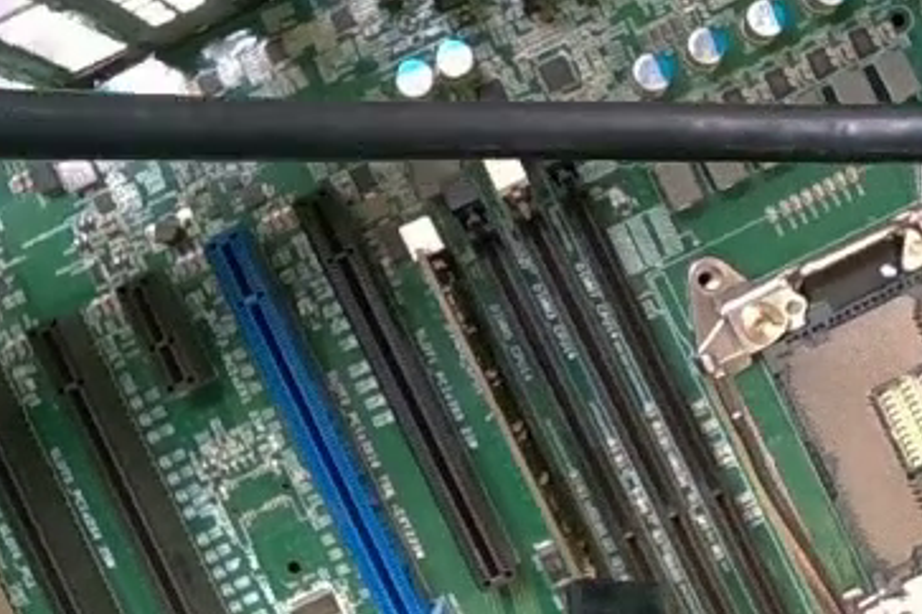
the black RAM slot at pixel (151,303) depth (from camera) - 20.4cm
